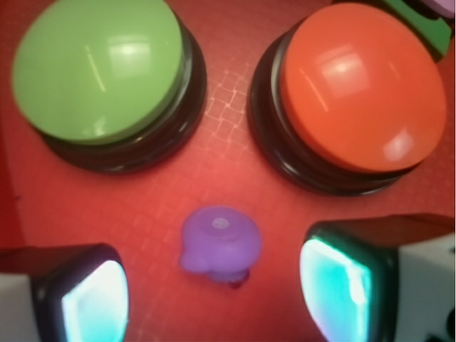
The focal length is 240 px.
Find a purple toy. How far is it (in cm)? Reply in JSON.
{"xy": [221, 246], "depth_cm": 8.2}
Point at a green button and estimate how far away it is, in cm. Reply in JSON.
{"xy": [100, 71], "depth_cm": 8.4}
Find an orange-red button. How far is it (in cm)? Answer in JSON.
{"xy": [364, 86], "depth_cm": 8.2}
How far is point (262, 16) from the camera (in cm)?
12.3
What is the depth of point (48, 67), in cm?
8.4
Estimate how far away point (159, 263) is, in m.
0.106
